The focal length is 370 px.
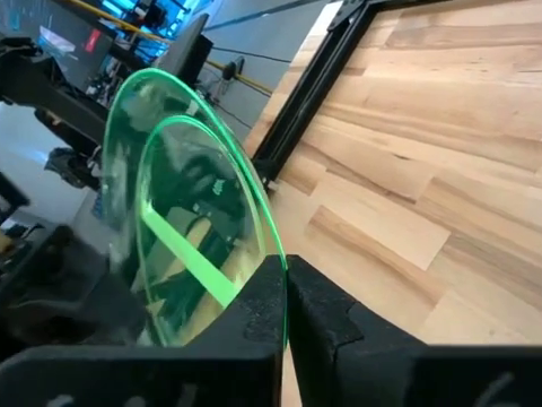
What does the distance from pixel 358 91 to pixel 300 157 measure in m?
0.124

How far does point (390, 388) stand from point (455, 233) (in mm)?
316

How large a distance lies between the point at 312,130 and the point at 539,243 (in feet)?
1.160

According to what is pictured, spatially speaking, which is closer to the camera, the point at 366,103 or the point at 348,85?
the point at 366,103

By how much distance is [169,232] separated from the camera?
17.4 cm

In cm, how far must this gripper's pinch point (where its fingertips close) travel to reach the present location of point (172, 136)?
9.0

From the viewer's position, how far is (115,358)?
33mm

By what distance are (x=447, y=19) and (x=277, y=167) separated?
0.294m

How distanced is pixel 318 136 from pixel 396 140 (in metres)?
0.147

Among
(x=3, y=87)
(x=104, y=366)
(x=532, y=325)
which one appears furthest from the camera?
(x=3, y=87)

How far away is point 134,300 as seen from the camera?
7.71 inches

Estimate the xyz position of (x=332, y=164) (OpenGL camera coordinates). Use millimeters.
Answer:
(81, 52, -496)

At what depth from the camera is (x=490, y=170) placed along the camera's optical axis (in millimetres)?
326

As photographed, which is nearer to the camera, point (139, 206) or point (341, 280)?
point (139, 206)

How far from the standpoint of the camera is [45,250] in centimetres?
20.0

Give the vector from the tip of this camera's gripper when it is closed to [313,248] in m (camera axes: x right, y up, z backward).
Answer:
(0.047, -0.036, -0.346)

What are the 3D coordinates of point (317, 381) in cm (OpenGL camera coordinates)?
(0.9, -3.5, -7.3)

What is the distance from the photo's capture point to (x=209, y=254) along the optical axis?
0.160 metres

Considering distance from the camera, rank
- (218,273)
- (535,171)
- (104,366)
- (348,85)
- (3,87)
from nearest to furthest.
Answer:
1. (104,366)
2. (218,273)
3. (535,171)
4. (3,87)
5. (348,85)

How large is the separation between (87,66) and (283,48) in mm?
2434

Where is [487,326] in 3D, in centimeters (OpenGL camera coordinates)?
(15.9, -9.0, -27.5)

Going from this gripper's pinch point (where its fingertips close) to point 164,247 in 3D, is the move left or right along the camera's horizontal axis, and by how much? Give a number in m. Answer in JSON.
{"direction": "left", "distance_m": 0.057}

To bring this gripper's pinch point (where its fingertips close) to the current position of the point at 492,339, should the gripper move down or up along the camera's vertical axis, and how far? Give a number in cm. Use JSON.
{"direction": "down", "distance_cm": 7.9}

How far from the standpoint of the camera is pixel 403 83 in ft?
1.504

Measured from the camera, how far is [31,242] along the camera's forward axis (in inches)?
7.85

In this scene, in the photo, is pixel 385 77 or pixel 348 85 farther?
pixel 348 85

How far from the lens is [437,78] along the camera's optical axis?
419 mm
